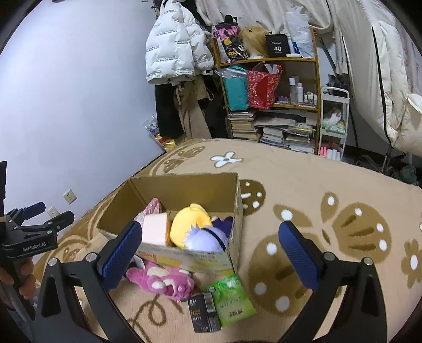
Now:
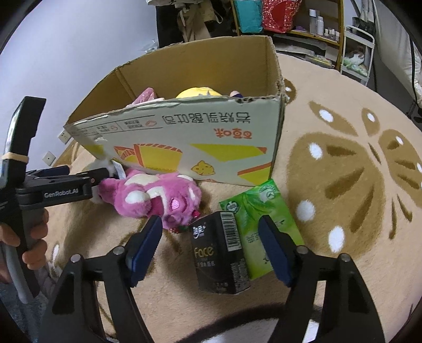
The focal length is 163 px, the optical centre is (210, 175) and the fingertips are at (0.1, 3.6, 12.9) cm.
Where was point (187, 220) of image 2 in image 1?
[186, 296]
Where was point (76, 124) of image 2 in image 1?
[108, 234]
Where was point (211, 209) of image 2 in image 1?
[200, 289]
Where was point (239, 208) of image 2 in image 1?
[215, 290]
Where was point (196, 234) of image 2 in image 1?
[191, 303]
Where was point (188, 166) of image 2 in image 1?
[185, 266]
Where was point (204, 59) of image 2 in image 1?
[195, 186]
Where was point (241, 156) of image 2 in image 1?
[214, 266]
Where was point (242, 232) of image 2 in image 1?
[216, 302]
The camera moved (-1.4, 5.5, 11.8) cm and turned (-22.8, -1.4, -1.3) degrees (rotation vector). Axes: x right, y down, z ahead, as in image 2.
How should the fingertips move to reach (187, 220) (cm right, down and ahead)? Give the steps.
Match in image 1: (186, 296)
Lens distortion: too large to triangulate
Depth ≈ 14.1 cm
Right of the camera ≈ -2.1 cm
Down from the camera ≈ 4.0 cm
Offset = (right, down, depth) - fingertips = (-2.1, 4.0, 14.1) - (0.1, 3.6, 12.9) = (-2.2, 0.4, 1.2) cm
Is that point where the fingertips would close? maybe
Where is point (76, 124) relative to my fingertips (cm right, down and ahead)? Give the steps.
Match in image 1: (108, 234)
Lens distortion: too large to triangulate
Depth ≈ 12.2 cm
Right of the camera ≈ -14.2 cm
Down from the camera ≈ -5.3 cm
Offset = (right, down, depth) - fingertips = (-14.2, -5.3, 12.2) - (0.1, 3.6, 12.9) = (-14.3, -8.9, -0.7) cm
Is that point where the fingertips would close? no
